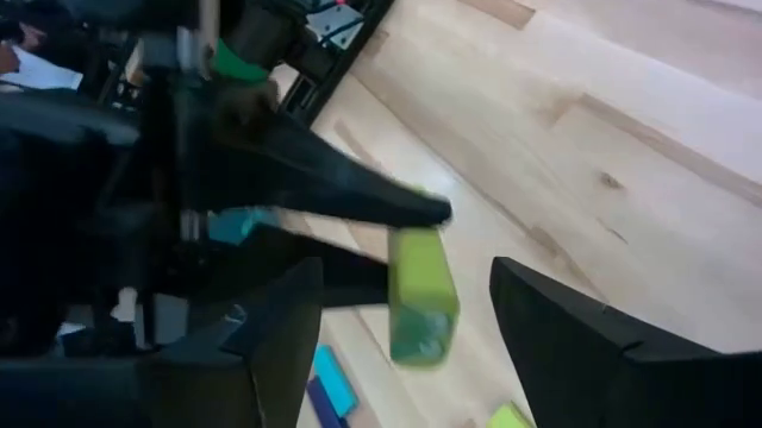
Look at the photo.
If the image is covered over from the top downward, is the purple block seen at column 318, row 400 hidden before the yellow-green block seen at column 424, row 304?
=> no
If the gripper visits the purple block seen at column 318, row 400 and then comes home, is the outward part of the trip rightward as seen from the wrist camera?
=> no
Would the camera flash's light be stronger by the time it reached the purple block seen at column 318, row 400 than at the yellow-green block seen at column 424, row 304?
=> no
